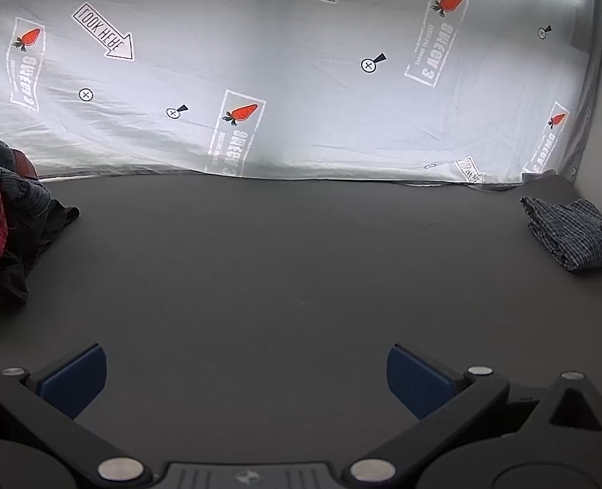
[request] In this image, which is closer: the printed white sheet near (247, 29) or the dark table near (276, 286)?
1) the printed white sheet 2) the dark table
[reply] 2
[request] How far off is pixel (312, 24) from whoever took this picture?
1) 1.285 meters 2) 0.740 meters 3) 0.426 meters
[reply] 2
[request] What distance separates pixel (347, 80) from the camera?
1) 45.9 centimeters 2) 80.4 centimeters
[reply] 2
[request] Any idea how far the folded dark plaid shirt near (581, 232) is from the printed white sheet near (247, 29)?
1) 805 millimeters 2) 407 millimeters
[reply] 1
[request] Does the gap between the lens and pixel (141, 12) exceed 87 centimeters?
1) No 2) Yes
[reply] 1
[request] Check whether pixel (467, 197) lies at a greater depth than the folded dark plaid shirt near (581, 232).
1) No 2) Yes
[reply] 2
